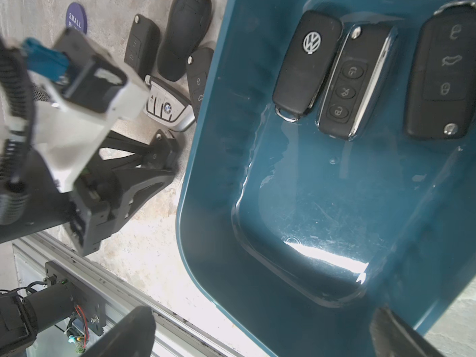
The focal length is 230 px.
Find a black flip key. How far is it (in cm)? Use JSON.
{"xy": [314, 44], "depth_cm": 15.8}
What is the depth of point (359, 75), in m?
0.14
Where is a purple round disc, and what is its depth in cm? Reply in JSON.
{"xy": [75, 20], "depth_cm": 32.5}
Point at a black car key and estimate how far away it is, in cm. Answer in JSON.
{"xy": [449, 66], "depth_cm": 12.7}
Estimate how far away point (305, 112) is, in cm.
17.4
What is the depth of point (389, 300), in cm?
16.5
